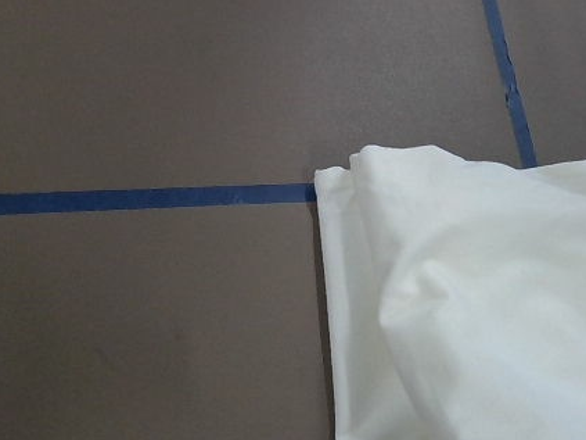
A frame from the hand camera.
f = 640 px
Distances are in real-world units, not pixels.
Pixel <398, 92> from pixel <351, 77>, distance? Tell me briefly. Approximately 2.8 centimetres.
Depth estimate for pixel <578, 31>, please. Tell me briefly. 39.8 centimetres.
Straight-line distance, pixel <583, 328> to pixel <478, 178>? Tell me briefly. About 9.4 centimetres.
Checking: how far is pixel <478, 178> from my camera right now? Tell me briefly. Roughly 33.1 centimetres.
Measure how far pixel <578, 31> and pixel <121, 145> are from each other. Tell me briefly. approx 28.8 centimetres
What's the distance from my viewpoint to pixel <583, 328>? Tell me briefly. Its depth is about 31.9 centimetres.
